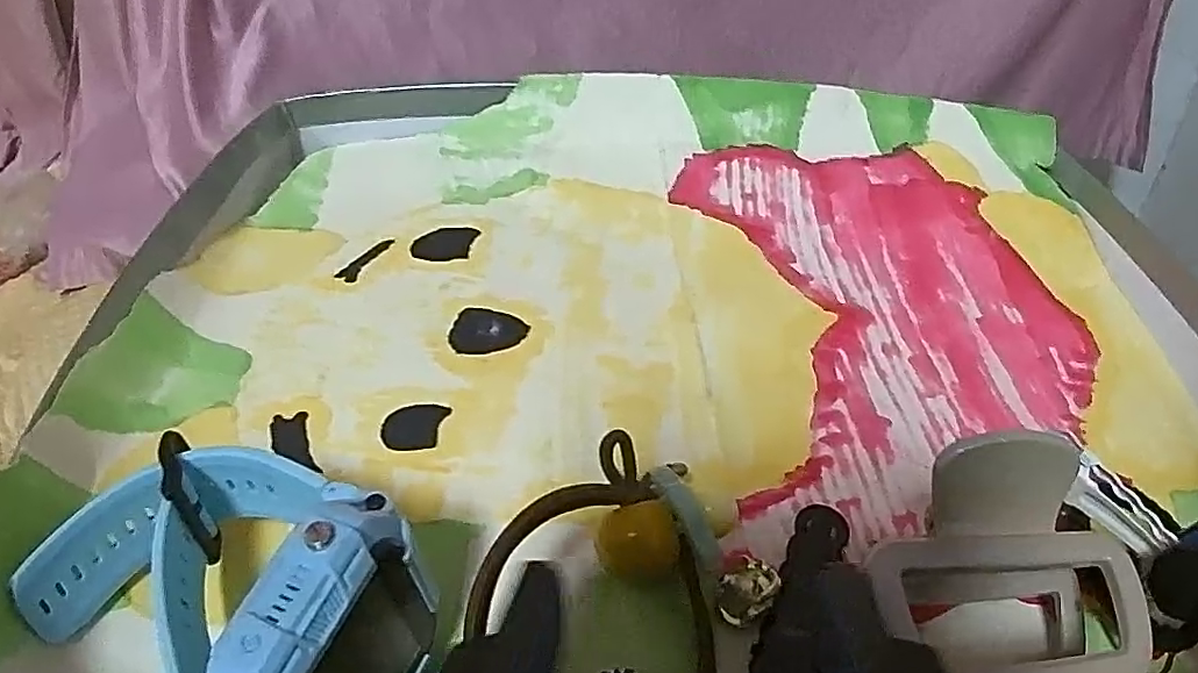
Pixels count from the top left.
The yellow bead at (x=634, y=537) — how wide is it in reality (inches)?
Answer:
0.7
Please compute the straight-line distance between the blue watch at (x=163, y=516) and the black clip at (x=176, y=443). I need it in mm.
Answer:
20
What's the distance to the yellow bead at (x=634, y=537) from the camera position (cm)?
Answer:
13.8
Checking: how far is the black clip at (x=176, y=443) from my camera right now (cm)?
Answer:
12.4
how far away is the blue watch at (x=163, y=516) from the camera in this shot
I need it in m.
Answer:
0.111
